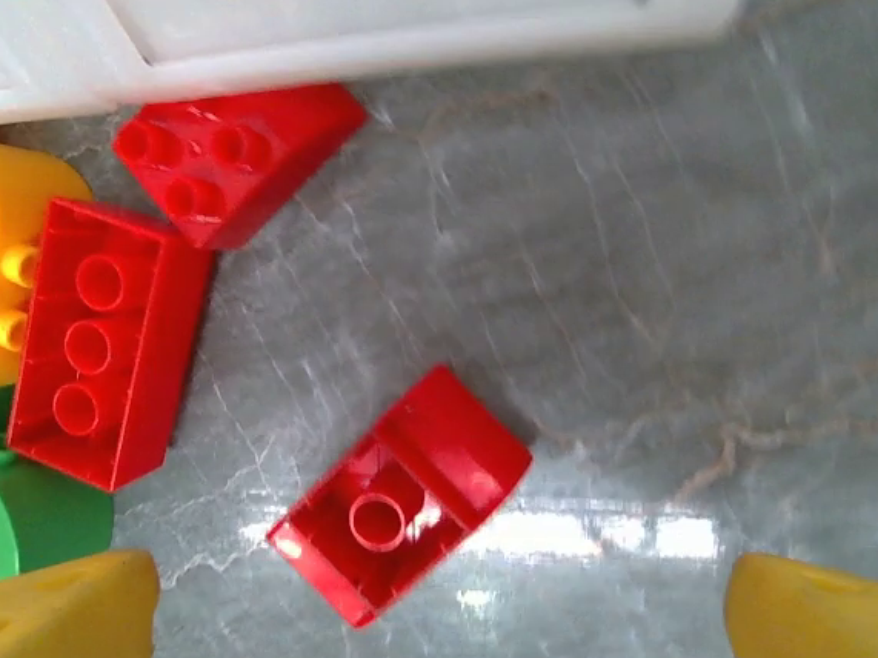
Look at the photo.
I need to know whether the red block at <434, 468> is less than 50 mm from the hand's fingertips. Reply YES or NO. YES.
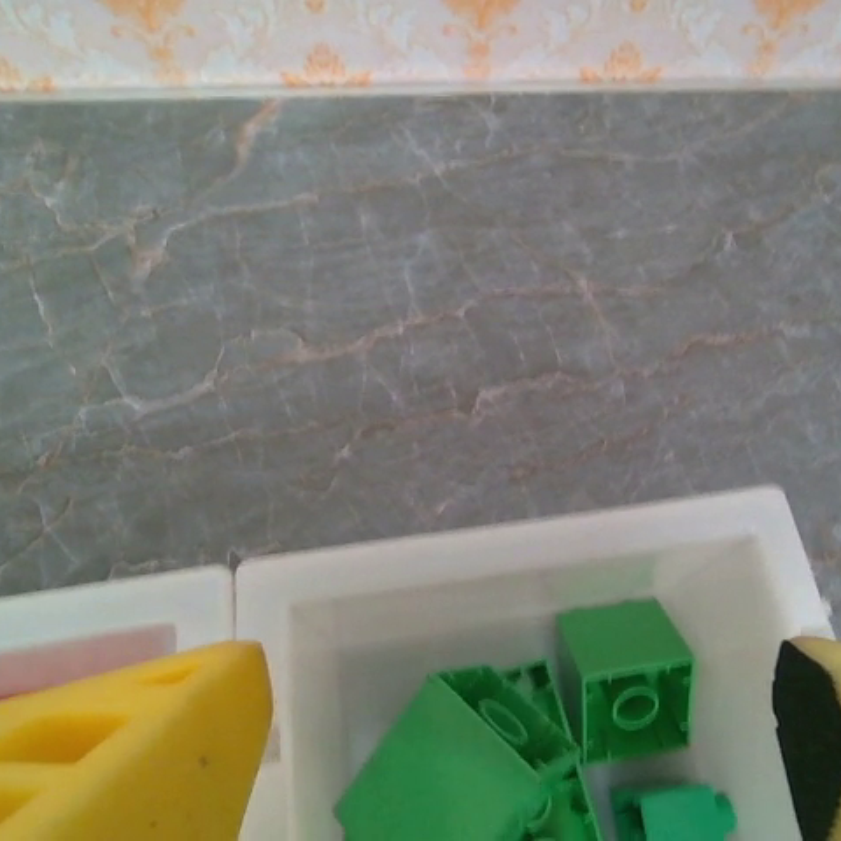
I need to know whether the green lego at <628, 666> is less than 200 mm from the hand's fingertips. Reply YES or NO. YES.
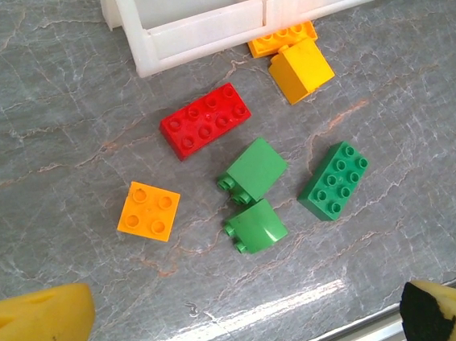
I need to know whether the orange lego at <150, 207> is less than 200 mm from the hand's fingertips. Reply YES or NO. YES.
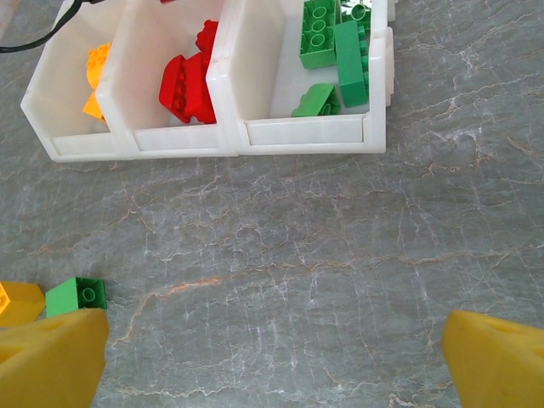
I need to know whether the yellow brick at <21, 299> is less than 200 mm from the hand's fingertips. Reply YES or NO. NO.
